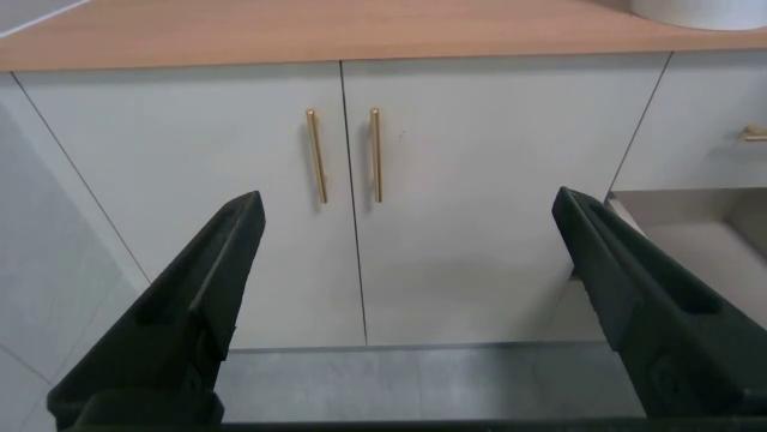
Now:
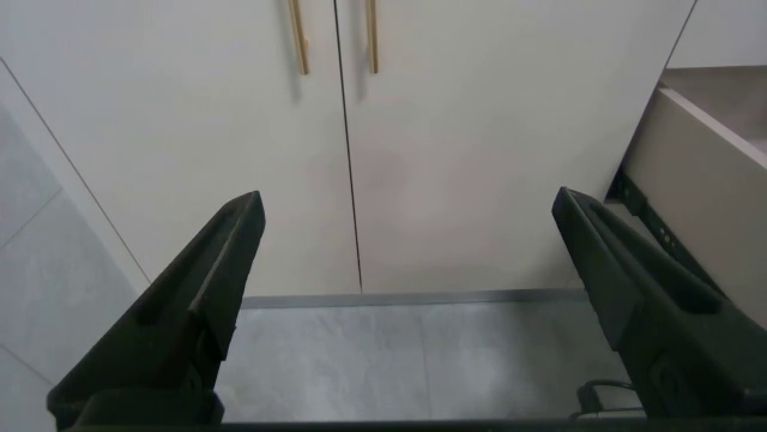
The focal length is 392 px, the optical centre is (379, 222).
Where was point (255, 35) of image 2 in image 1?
[285, 171]
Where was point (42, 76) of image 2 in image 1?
[115, 196]
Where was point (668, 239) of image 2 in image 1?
hidden
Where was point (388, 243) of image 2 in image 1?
[389, 308]
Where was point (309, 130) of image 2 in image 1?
[326, 232]
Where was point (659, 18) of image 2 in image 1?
[605, 159]
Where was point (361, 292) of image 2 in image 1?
[365, 344]
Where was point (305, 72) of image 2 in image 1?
[324, 200]
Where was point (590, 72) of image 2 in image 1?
[552, 193]
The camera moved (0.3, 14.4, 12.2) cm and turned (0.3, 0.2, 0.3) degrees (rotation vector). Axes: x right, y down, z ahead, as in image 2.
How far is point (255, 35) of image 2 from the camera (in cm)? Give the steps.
In image 1: (285, 171)
Lens distortion: small
With the camera's turn undone = (285, 171) rotated by (-0.3, -0.2, -0.3) degrees = (283, 174)
Shift in y = 174 − 35 = 139 px
Pixels from centre = 174 − 222 = -48 px
Depth = (focal length × move down − pixels from centre × move ahead) ÷ shift = (392 × 14.4 − (-48) × 12.2) ÷ 139 = (5644.8 − (-585.6)) ÷ 139 = 6230.4 ÷ 139 = 44.8 cm
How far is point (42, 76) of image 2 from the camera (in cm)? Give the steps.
In image 1: (115, 196)
Lens distortion: small
With the camera's turn undone = (115, 196) rotated by (-0.3, -0.2, -0.3) degrees = (113, 199)
Shift in y = 199 − 76 = 123 px
Pixels from centre = 199 − 222 = -23 px
Depth = (focal length × move down − pixels from centre × move ahead) ÷ shift = (392 × 14.4 − (-23) × 12.2) ÷ 123 = (5644.8 − (-280.6)) ÷ 123 = 5925.4 ÷ 123 = 48.2 cm
